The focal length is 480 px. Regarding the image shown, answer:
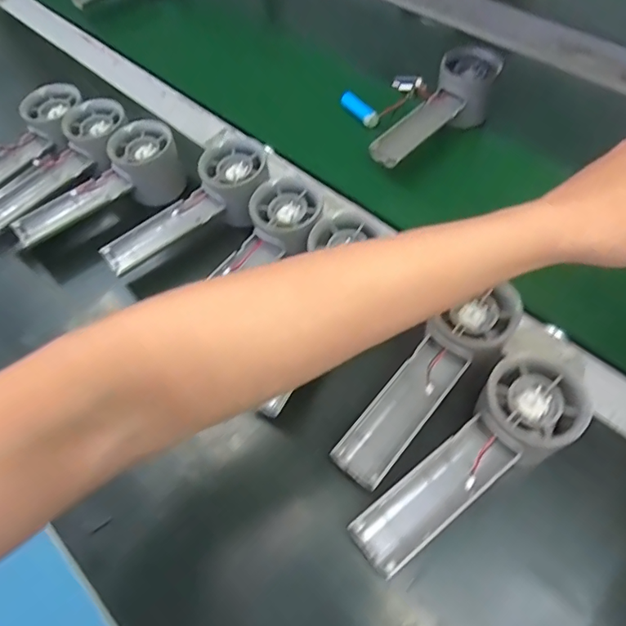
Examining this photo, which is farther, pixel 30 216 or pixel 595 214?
pixel 30 216

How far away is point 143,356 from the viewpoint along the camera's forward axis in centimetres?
19.6

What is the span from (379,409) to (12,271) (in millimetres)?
368

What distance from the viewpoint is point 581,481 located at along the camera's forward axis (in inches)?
12.33

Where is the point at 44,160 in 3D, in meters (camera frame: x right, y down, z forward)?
(-0.256, -0.145, 0.455)

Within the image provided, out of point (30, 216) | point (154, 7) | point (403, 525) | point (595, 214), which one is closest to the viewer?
point (595, 214)

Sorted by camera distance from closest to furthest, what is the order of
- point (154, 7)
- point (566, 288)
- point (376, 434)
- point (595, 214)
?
1. point (595, 214)
2. point (376, 434)
3. point (566, 288)
4. point (154, 7)

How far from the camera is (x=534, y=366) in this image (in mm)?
298

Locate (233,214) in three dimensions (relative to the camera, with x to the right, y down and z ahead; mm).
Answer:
(-69, -85, 412)

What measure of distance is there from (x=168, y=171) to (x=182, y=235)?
0.090 meters

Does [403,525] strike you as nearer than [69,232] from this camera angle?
Yes

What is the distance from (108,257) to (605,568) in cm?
41.6

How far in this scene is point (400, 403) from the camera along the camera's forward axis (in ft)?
1.051

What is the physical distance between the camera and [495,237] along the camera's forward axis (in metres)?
0.239

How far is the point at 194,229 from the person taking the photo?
0.405 metres

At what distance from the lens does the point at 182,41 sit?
33.00 inches

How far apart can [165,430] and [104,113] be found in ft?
1.228

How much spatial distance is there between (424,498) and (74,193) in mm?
383

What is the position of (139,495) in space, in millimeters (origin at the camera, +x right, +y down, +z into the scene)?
(-116, 122, 318)

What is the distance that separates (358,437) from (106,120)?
380mm

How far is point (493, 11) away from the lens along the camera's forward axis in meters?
0.677

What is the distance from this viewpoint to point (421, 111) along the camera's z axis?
466 millimetres

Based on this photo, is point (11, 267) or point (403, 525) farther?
point (11, 267)
